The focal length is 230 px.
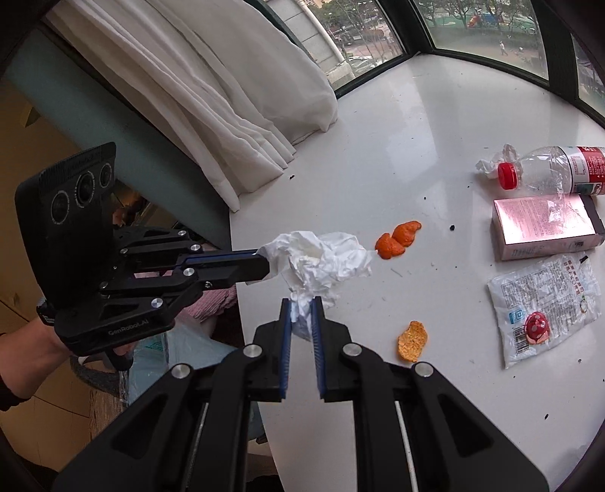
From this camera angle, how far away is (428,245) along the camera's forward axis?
0.236m

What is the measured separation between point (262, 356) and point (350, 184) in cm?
33.0

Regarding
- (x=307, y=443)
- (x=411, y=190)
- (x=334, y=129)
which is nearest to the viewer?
(x=307, y=443)

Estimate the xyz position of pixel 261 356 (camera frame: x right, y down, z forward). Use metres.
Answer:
(-0.014, 0.037, 0.075)

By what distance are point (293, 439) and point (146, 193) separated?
1.864ft

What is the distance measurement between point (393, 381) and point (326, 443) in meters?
0.201

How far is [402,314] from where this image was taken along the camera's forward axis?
0.219 m

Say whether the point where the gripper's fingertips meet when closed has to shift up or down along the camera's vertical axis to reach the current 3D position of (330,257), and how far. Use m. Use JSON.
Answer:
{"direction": "up", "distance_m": 0.033}

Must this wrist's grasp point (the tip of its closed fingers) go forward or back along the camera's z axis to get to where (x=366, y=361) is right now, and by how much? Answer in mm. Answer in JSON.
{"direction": "back", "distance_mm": 58}

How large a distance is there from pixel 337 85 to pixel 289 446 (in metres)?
0.799

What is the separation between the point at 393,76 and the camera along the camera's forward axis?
1.523 feet

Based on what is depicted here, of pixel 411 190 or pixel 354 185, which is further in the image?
pixel 354 185

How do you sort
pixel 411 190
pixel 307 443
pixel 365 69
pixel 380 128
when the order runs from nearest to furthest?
pixel 307 443, pixel 411 190, pixel 380 128, pixel 365 69

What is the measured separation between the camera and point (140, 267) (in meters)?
0.142

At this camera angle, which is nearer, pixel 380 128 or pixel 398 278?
pixel 398 278

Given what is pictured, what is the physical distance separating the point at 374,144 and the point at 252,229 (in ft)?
0.939

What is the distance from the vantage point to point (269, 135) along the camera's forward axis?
44.3 cm

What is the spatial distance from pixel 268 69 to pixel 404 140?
0.967ft

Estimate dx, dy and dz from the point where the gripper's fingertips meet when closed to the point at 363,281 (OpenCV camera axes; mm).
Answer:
(74, 0, 135)

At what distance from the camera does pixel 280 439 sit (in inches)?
8.32

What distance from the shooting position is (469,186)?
23.1cm

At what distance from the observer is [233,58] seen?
0.316 meters

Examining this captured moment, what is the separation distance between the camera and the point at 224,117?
36.5cm

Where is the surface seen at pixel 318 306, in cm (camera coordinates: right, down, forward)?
(0.9, 2.7, 11.1)

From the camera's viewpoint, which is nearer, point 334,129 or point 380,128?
point 380,128

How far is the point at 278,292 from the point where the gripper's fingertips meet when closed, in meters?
0.206

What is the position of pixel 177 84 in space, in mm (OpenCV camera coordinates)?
(-212, -287, 279)
